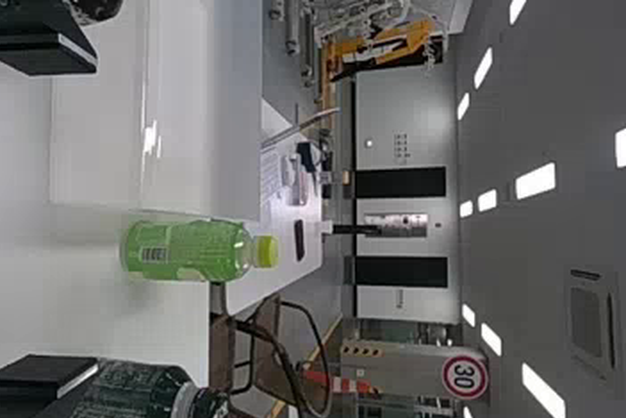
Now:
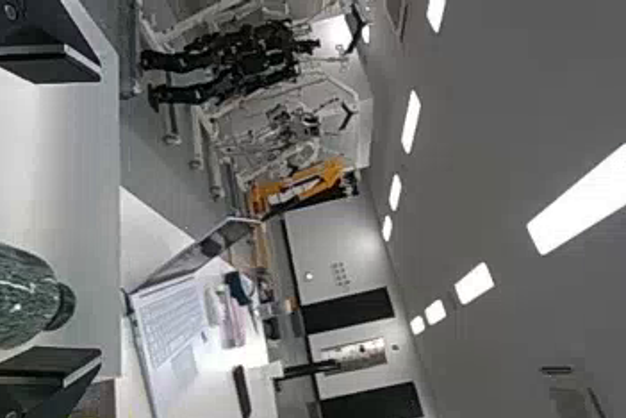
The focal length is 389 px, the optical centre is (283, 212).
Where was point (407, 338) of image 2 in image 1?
[452, 219]
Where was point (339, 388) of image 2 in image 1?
[376, 250]
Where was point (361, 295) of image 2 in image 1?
[417, 170]
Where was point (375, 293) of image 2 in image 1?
[432, 171]
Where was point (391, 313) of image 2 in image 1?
[443, 193]
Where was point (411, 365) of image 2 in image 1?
[449, 243]
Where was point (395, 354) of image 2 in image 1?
[436, 231]
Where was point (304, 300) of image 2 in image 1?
[359, 166]
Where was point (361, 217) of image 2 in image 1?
[438, 90]
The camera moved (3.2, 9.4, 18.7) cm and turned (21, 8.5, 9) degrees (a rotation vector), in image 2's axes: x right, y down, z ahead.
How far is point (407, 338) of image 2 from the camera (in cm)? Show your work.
Match in image 1: (452, 219)
Lens distortion: small
With the camera's turn undone = (452, 219) rotated by (-21, -8.5, -9) degrees = (405, 341)
Shift in y = 341 - 338 = 3 px, too small to triangulate
Estimated depth: about 737.4 cm
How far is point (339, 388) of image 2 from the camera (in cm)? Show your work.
Match in image 1: (376, 250)
Lens distortion: small
With the camera's turn undone = (376, 250) rotated by (-21, -8.5, -9) degrees = (340, 391)
Shift in y = 391 - 388 = 3 px, too small to triangulate
Estimated depth: about 721.9 cm
